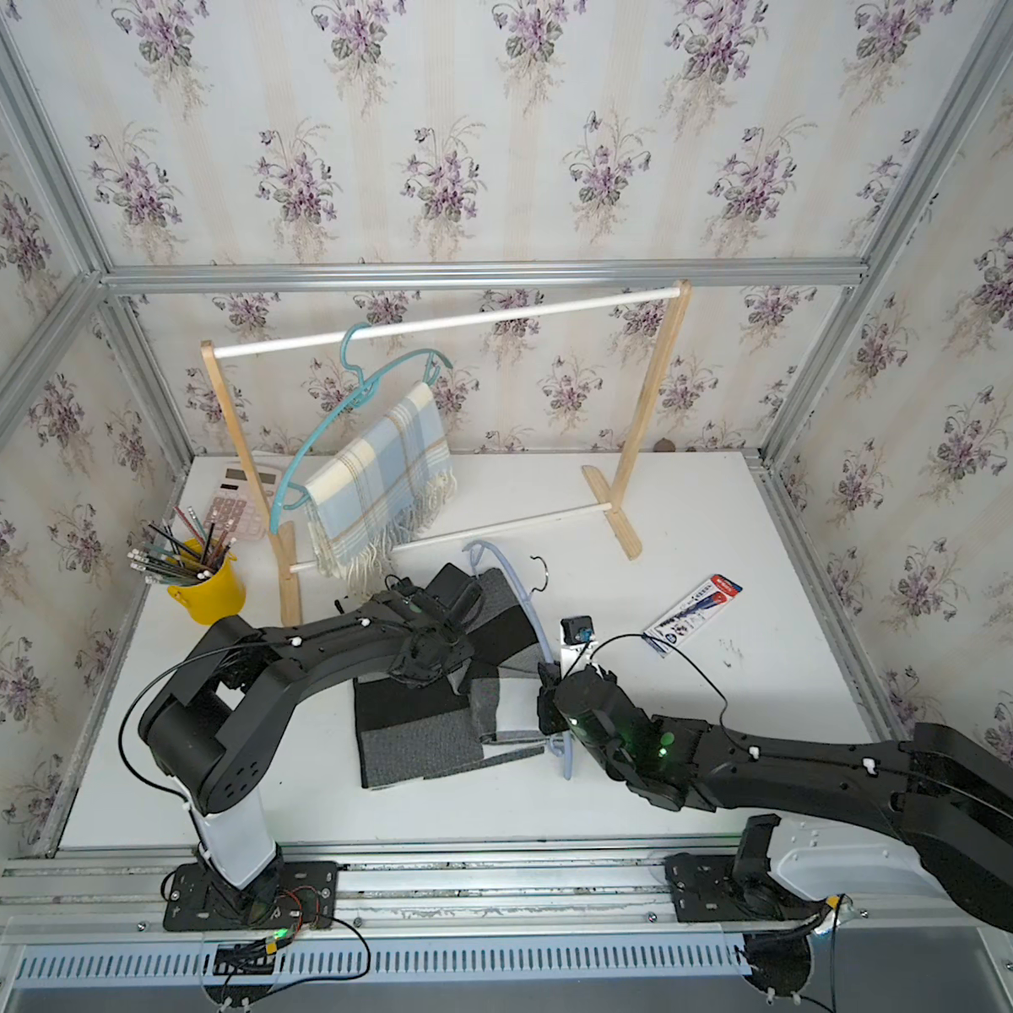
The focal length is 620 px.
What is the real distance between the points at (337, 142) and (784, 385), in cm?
88.2
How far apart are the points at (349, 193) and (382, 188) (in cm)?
5.1
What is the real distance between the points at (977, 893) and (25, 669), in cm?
102.5
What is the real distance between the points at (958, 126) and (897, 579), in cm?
62.3
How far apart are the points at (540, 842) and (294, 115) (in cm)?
101.9
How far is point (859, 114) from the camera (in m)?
0.821
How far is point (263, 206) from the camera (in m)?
0.911
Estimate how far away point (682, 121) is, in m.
0.834
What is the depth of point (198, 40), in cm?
75.5
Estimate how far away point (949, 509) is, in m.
0.862
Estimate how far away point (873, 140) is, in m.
0.846
